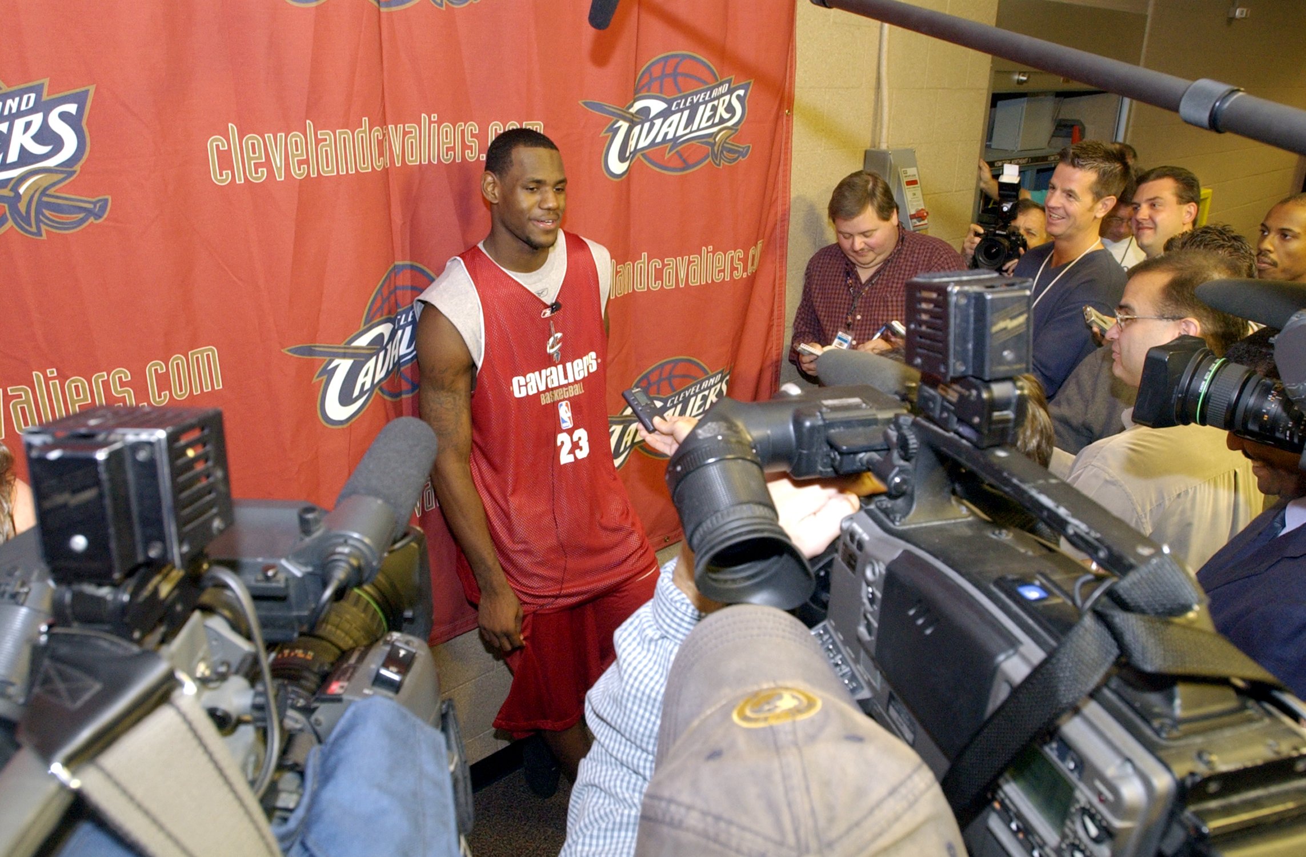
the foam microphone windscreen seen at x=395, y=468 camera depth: 3 ft
